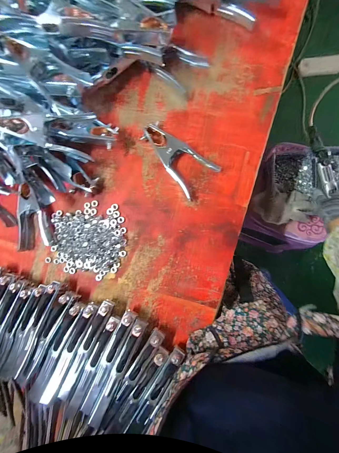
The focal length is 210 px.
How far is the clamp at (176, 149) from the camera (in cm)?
39.5
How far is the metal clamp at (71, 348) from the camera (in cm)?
36.6
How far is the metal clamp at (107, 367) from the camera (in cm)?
35.6
